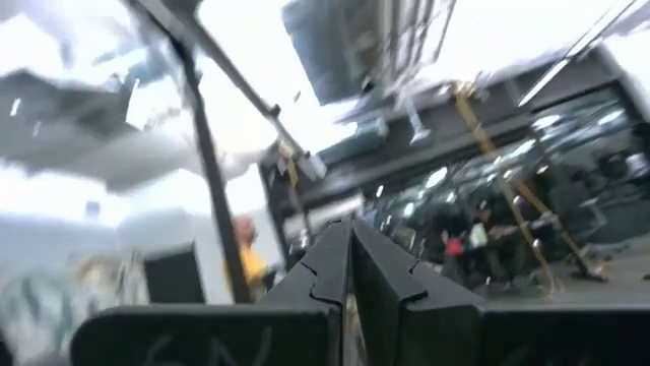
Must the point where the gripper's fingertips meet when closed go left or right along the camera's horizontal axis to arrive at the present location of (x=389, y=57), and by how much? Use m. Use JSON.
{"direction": "right", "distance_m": 0.731}

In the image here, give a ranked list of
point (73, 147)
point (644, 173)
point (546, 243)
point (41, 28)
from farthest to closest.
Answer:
point (546, 243), point (644, 173), point (73, 147), point (41, 28)

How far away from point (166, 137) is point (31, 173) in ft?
3.689

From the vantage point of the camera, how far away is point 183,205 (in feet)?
12.328

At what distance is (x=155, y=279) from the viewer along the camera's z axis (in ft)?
9.039

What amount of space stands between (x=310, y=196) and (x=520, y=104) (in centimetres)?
339.8

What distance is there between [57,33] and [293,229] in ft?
12.120

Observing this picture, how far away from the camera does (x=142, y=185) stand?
3757mm

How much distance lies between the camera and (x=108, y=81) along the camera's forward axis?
2.547 meters

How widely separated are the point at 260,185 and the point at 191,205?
34.55 inches

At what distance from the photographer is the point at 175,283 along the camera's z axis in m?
2.759

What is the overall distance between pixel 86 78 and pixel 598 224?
6.005 meters

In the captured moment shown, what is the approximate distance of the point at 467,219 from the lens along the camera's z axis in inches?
185.16

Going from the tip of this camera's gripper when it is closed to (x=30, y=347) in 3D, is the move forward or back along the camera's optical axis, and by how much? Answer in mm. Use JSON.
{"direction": "forward", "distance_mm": 2018}

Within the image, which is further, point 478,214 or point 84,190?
point 478,214

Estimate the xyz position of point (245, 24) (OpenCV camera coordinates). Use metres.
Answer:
(-0.600, -1.233, 2.592)

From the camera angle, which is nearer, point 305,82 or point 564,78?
point 305,82

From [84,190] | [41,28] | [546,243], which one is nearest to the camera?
[41,28]

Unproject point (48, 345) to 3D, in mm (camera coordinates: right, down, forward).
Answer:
(-1833, 1094, 2202)

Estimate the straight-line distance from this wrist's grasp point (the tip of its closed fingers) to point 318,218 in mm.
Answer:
5116

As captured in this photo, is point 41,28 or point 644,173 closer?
point 41,28

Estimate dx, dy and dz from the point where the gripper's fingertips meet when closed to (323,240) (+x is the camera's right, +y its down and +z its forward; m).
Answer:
(-0.010, -0.003, -0.022)

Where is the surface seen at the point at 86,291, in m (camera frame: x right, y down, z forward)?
(-1.896, 0.882, 2.650)

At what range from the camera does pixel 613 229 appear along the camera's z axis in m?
4.418

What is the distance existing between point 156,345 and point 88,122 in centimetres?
344.7

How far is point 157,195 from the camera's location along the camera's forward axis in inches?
147.53

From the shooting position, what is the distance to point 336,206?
518.3 centimetres
